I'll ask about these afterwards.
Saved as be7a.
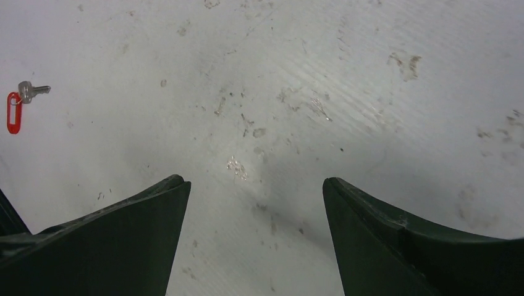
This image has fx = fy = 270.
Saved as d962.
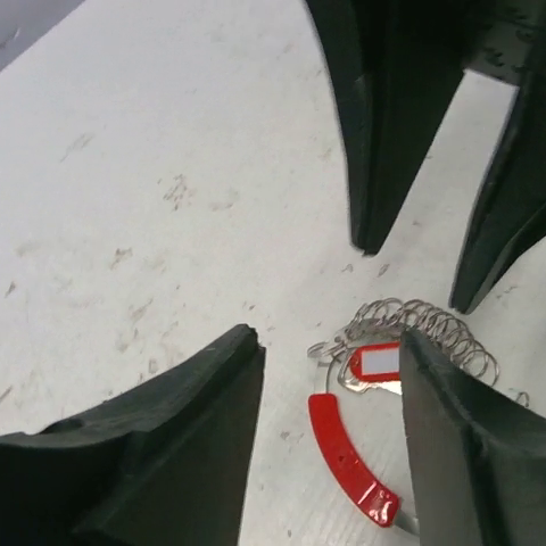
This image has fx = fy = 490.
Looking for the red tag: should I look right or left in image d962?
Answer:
right
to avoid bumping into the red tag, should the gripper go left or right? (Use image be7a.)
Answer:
right
